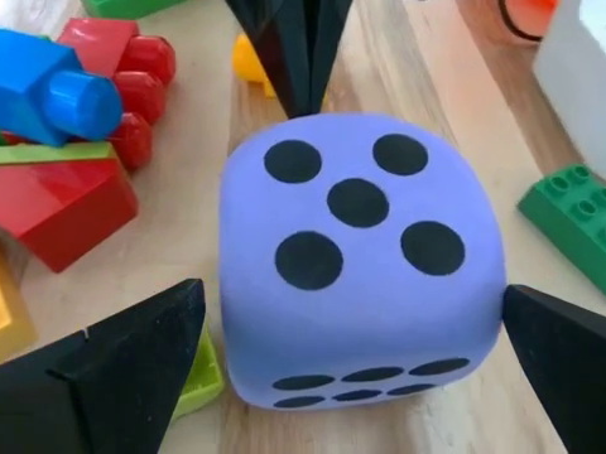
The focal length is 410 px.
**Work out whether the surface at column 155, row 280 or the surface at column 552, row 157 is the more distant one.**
The surface at column 552, row 157

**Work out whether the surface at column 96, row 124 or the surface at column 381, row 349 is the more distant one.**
The surface at column 96, row 124

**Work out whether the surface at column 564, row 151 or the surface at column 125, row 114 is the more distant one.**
The surface at column 564, row 151

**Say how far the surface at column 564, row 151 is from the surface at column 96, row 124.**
24.9 centimetres

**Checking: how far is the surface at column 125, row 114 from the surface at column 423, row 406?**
18.9 centimetres

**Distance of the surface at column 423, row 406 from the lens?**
15.8 centimetres

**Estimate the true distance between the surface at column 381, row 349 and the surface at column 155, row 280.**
12.2 centimetres

